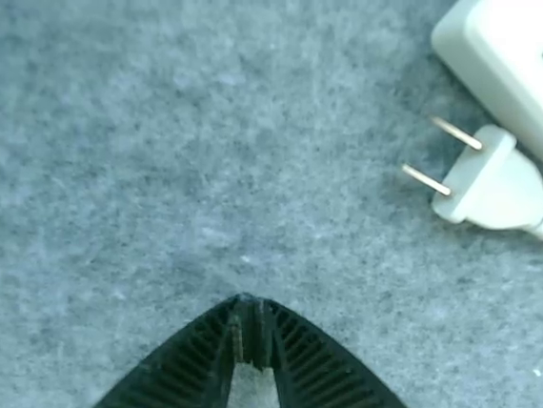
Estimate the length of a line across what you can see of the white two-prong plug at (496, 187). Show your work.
Physical span ≈ 2.3 cm
Edge pixels: (487, 228), (510, 133)
Apparent span = sqrt((510 - 487)^2 + (228 - 133)^2) = 98 px
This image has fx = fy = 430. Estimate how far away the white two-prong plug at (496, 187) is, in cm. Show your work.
Depth = focal length * physical span / apparent span = 430 * 2.3 / 98 = 10.1 cm
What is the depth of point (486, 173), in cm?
9.9
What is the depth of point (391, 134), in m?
0.109
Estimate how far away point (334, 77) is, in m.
0.105
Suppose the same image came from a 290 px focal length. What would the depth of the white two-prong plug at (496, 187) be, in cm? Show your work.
Depth = focal length * physical span / apparent span = 290 * 2.3 / 98 = 6.8 cm
